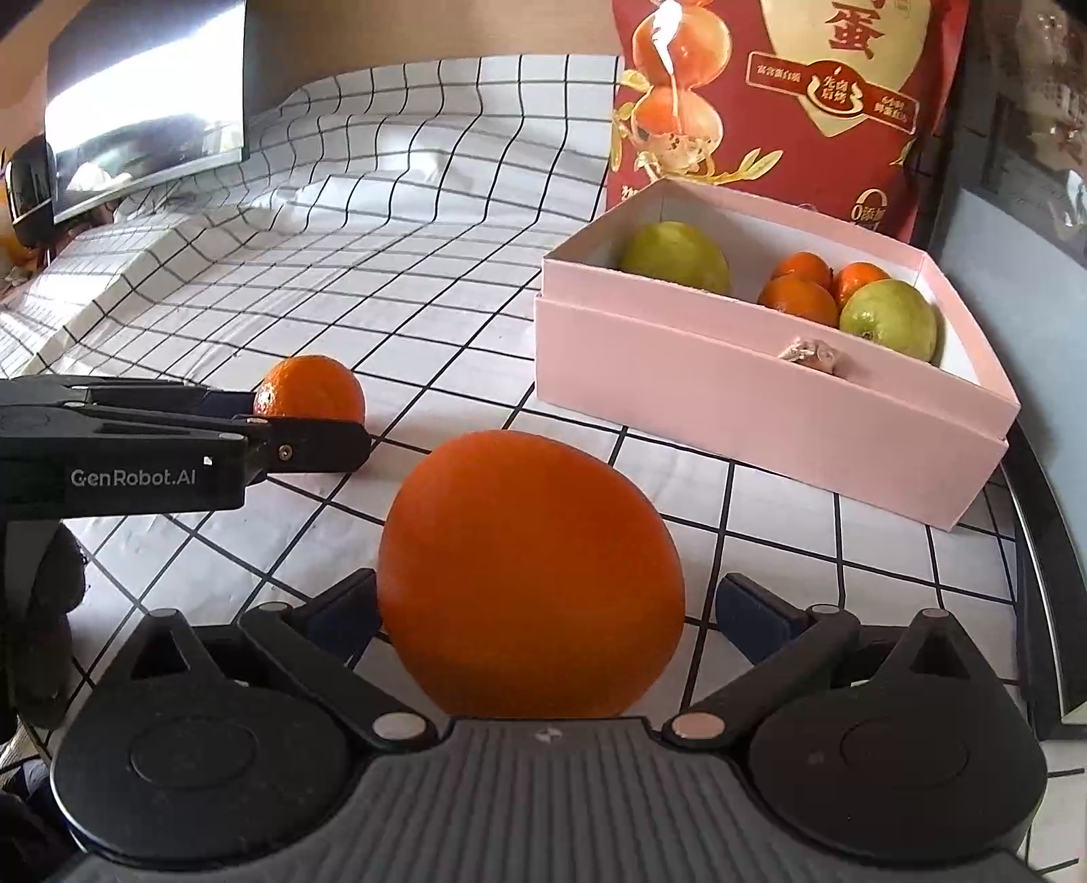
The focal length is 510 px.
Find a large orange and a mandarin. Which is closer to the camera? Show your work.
Large orange: at (530, 577), depth: about 9.8 cm
Mandarin: at (794, 295), depth: about 24.2 cm
Compare the depths: 9.8 < 24.2
Answer: large orange
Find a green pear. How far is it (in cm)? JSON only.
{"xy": [888, 314], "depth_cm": 21.2}
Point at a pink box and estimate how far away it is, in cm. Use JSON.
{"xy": [900, 433], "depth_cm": 15.7}
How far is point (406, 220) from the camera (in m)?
0.437
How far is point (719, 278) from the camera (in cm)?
24.0
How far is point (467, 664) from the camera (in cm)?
9.5
